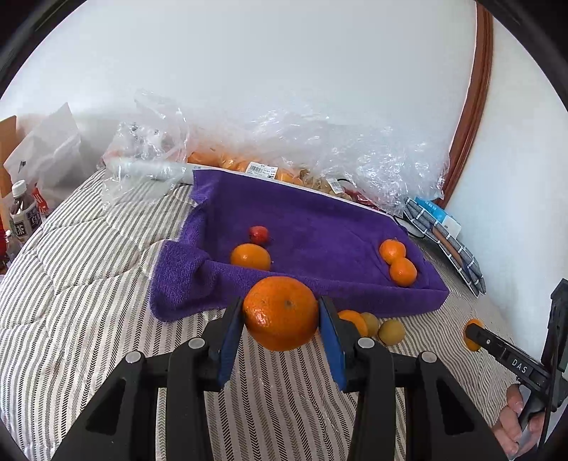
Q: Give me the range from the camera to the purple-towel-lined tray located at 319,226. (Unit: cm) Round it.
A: Approximately 33 cm.
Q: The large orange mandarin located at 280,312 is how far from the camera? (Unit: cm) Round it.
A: It's roughly 10 cm from the lens.
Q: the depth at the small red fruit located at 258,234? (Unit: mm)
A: It's roughly 236 mm from the lens.
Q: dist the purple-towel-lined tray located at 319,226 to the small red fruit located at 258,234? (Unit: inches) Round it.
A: My estimate is 5 in.
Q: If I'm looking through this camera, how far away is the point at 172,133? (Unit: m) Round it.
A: That's 0.25 m.
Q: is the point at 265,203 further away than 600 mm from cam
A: nope
